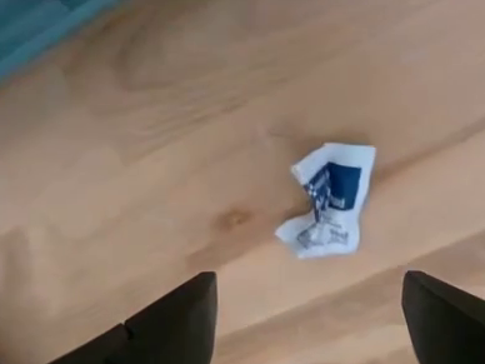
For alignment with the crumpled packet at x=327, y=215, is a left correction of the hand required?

no

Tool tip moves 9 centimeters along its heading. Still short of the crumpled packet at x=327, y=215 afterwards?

no

